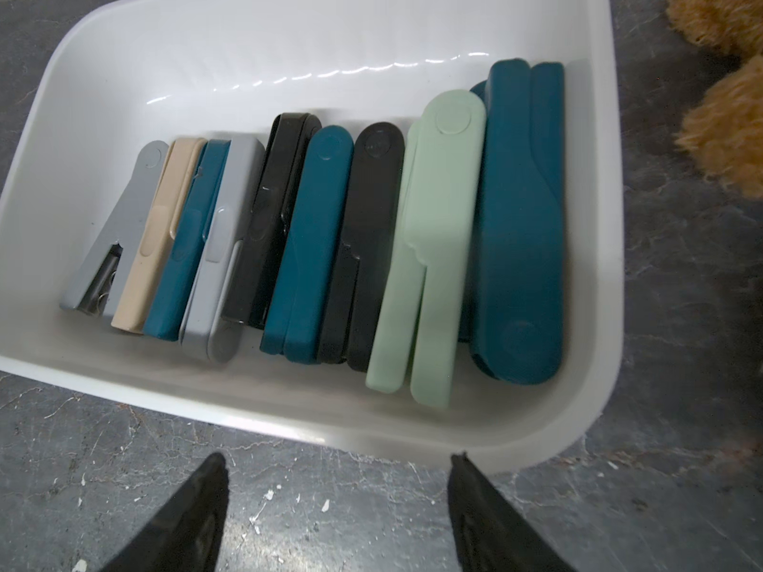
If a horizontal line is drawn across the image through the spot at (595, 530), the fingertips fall above it.
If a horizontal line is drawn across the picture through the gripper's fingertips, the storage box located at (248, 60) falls above it.
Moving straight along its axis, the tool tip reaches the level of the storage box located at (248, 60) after 22.2 centimetres.
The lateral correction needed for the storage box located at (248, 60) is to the left.
